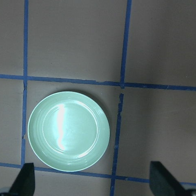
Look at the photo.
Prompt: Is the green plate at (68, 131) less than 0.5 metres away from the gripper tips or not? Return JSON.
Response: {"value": true}

